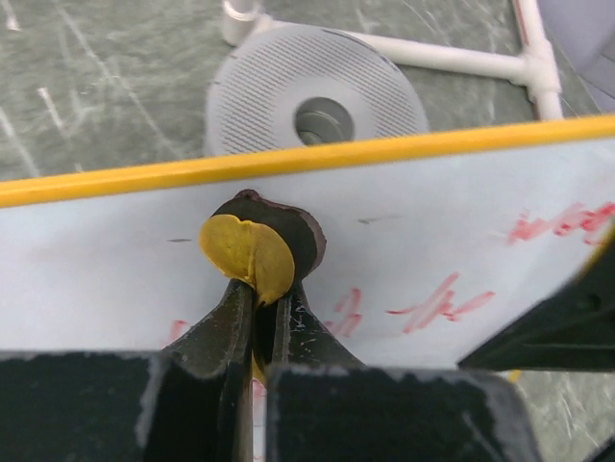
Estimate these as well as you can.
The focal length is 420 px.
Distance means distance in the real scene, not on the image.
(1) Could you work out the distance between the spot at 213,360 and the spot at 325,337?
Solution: 25 mm
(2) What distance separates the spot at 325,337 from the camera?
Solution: 88 mm
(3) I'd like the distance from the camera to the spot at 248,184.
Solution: 126 mm
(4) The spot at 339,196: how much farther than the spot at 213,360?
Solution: 63 mm
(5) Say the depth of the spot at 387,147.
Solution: 125 mm
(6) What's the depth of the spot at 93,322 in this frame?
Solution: 153 mm
